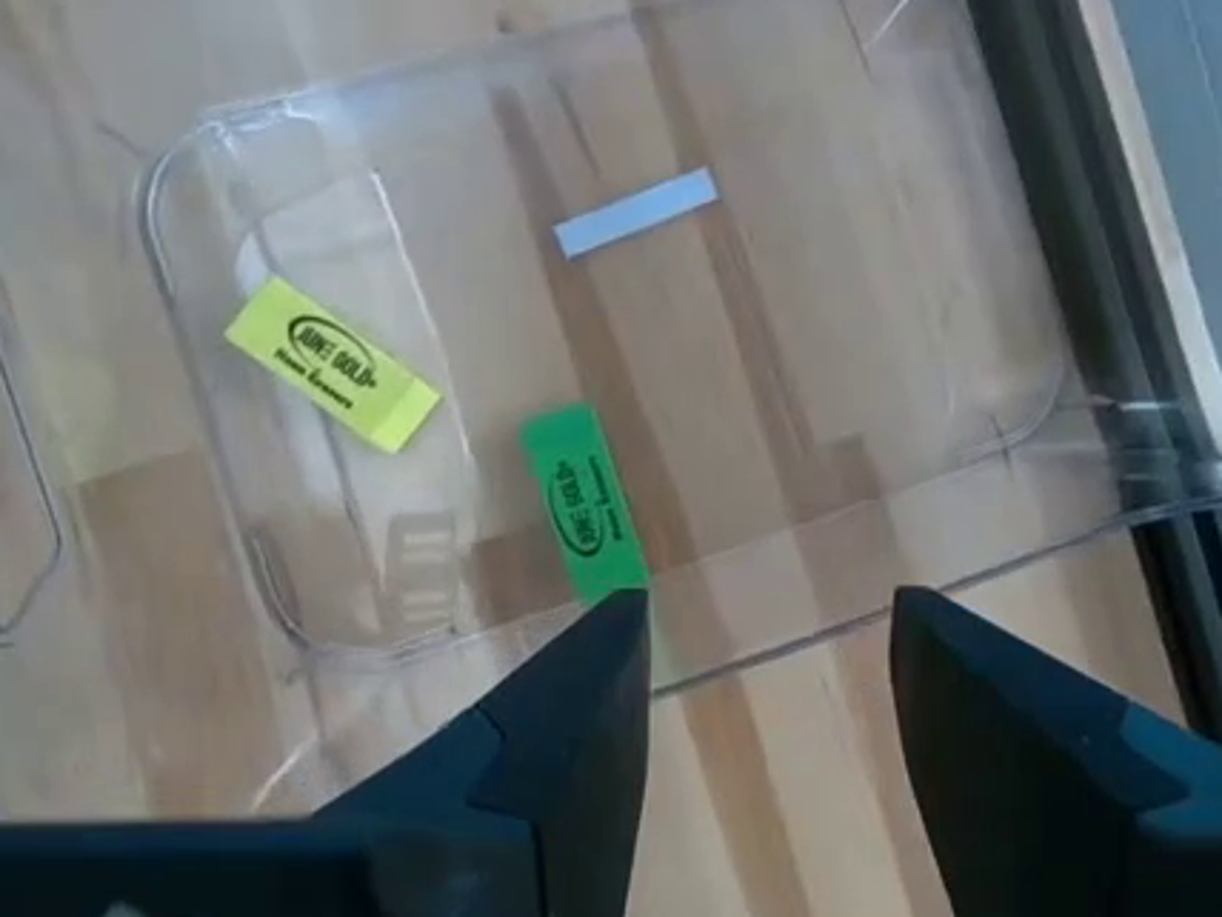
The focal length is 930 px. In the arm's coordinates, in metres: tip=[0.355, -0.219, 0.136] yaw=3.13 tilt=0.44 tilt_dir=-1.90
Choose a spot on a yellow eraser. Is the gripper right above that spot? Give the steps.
Yellow eraser: pixel (335, 367)
Spot straight below the gripper: (657, 567)
Gap right in the picture ≈ -0.083 m
Gap up in the picture ≈ 0.050 m
Picture right, in the arm's axes = (cos(yaw), sin(yaw)) = (cos(3.13), sin(3.13)) = (-1.000, 0.012)
Picture up, in the arm's axes = (-sin(yaw), cos(yaw)) = (-0.012, -1.000)
Move = gap right × picture right + gap up × picture up = -0.083 × (-1.000, 0.012) + 0.050 × (-0.012, -1.000) = (0.082, -0.051) m
Target = tip + move = (0.355, -0.219) + (0.082, -0.051) = (0.437, -0.270) m
Distance to move = √(0.082² + (-0.051)²) = 0.097 m
Lined up (within 0.02 m)? 0.097 ≥ 0.02, so no
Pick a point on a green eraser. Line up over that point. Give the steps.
Green eraser: pixel (583, 501)
Spot straight below the gripper: (657, 567)
Gap right in the picture ≈ -0.020 m
Gap up in the picture ≈ 0.017 m
Picture right, in the arm's axes = (cos(yaw), sin(yaw)) = (cos(3.13), sin(3.13)) = (-1.000, 0.012)
Picture up, in the arm's axes = (-sin(yaw), cos(yaw)) = (-0.012, -1.000)
Move = gap right × picture right + gap up × picture up = -0.020 × (-1.000, 0.012) + 0.017 × (-0.012, -1.000) = (0.020, -0.017) m
Target = tip + move = (0.355, -0.219) + (0.020, -0.017) = (0.375, -0.236) m
Distance to move = √(0.020² + (-0.017)²) = 0.026 m
Lined up to begin with (within 0.02 m)? 0.026 ≥ 0.02, so no
